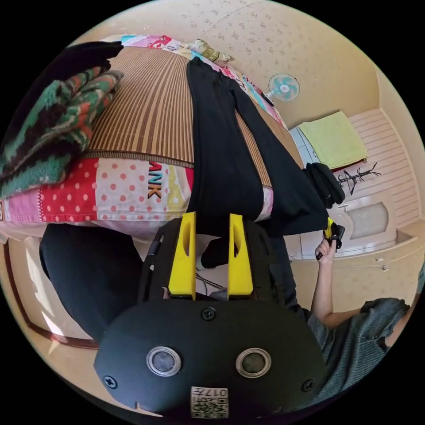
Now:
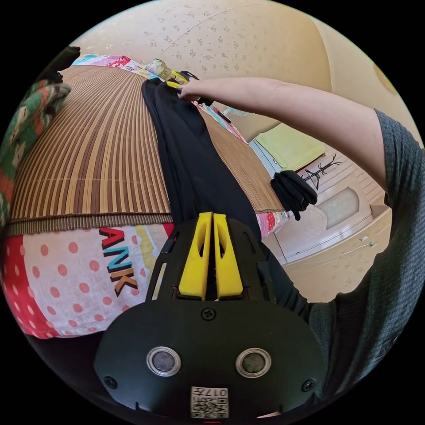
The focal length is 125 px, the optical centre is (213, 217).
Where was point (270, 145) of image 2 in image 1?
[313, 136]
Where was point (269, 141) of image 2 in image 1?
[312, 132]
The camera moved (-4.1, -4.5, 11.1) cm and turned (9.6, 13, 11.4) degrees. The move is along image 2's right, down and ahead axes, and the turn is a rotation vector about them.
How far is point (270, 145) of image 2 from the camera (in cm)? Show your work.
Match in image 1: (313, 136)
Lens distortion: too large to triangulate
Depth by eye ≈ 239.3 cm
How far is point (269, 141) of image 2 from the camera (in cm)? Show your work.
Match in image 1: (312, 132)
Lens distortion: too large to triangulate
Depth by eye ≈ 239.1 cm
